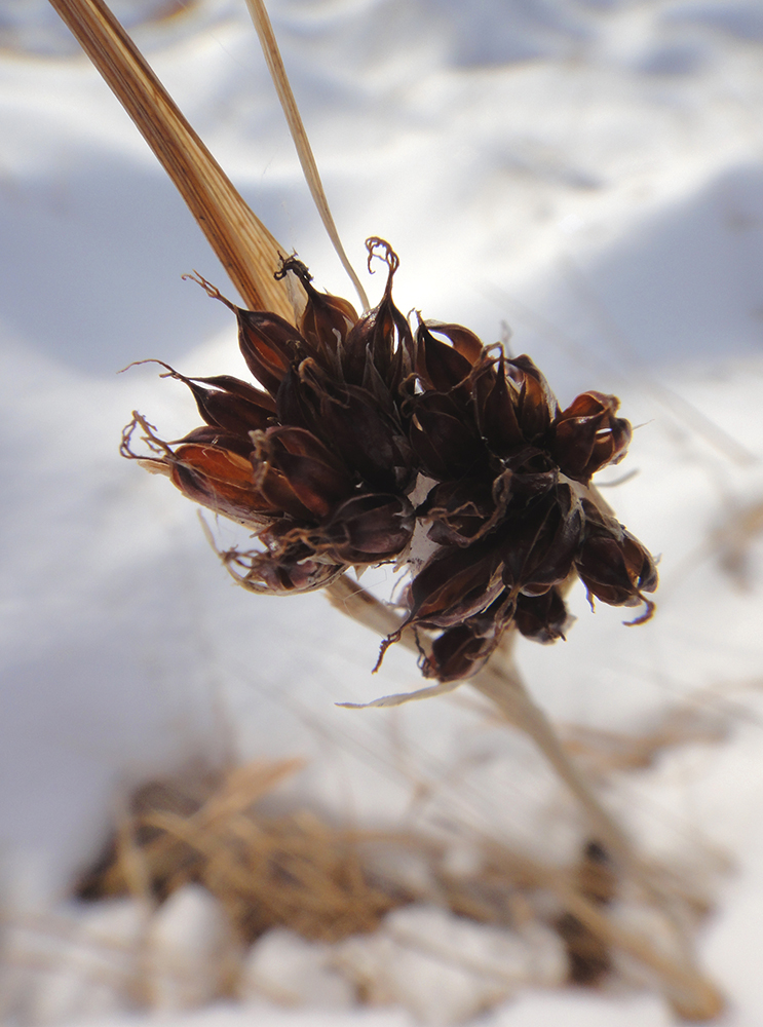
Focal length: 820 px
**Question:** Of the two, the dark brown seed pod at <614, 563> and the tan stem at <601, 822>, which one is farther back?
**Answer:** the tan stem

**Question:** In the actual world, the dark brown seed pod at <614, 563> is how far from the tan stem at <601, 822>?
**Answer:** around 0.026m

